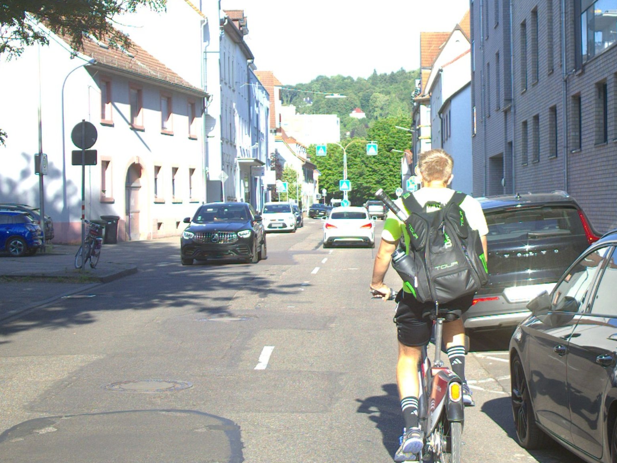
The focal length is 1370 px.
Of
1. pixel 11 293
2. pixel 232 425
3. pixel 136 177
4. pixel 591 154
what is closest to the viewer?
pixel 232 425

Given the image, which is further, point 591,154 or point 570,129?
point 570,129

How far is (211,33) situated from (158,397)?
184 ft

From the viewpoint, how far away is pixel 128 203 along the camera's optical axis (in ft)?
178

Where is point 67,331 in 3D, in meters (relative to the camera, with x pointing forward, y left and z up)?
(17.46, 3.05, -1.25)

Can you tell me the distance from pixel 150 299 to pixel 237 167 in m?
54.2

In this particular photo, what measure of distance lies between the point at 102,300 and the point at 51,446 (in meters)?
14.2

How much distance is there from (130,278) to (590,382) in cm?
2279

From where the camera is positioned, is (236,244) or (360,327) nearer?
(360,327)

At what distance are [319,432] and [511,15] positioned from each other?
132 ft

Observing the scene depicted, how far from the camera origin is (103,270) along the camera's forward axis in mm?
29545

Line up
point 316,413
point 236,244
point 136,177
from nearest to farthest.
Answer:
point 316,413
point 236,244
point 136,177

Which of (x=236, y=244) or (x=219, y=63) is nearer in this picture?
(x=236, y=244)

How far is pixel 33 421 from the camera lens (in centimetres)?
995

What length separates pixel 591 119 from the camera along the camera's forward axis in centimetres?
3080

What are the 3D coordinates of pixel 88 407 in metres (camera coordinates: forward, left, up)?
(10.53, 1.69, -1.33)

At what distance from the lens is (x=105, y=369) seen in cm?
1300

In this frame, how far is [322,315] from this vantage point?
18928 mm

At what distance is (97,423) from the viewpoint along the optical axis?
9.87 meters

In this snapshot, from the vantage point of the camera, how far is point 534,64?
4046 cm

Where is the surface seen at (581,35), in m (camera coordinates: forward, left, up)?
(30.93, -6.19, 4.41)

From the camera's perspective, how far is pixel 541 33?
38356 millimetres

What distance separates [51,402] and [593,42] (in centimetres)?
2045
